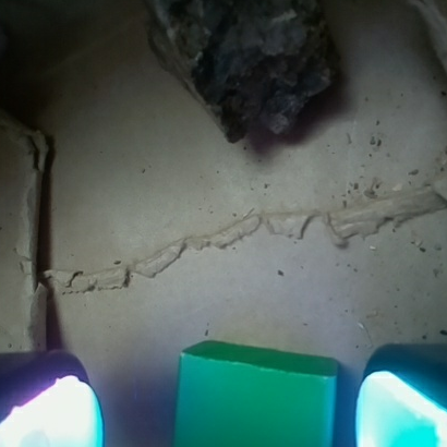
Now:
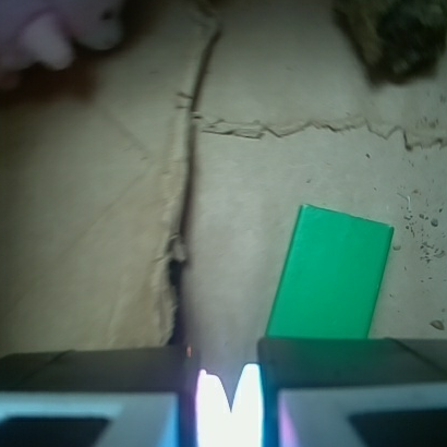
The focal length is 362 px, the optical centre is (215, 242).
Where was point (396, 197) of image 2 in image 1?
[342, 335]
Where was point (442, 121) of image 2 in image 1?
[385, 181]
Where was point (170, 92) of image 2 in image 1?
[19, 248]
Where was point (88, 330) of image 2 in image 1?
out of view
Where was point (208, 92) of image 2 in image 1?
[57, 236]
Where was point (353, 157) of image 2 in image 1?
[260, 282]
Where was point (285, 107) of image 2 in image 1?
[149, 230]
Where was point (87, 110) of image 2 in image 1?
out of view
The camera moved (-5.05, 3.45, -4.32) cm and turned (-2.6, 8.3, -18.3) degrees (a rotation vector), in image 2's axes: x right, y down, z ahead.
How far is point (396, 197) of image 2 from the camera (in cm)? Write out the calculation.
Match in image 1: (342, 335)
Lens distortion: small
With the camera's turn undone = (342, 335) rotated by (2.6, -8.3, 18.3) degrees = (254, 341)
Disparity in y = 341 − 197 = 144 px
Pixels from centre = 341 − 242 = 99 px
Depth = (focal length × move down − pixels from centre × move ahead) / disparity = (362 × 3.45 − 99 × (-4.32)) / 144 = (1248.9 − (-427.68)) / 144 = 1676.58 / 144 = 11.6 cm
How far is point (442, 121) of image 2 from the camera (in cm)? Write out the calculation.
Match in image 1: (385, 181)
Lens distortion: too large to triangulate
Estimated depth ≈ 11.6 cm
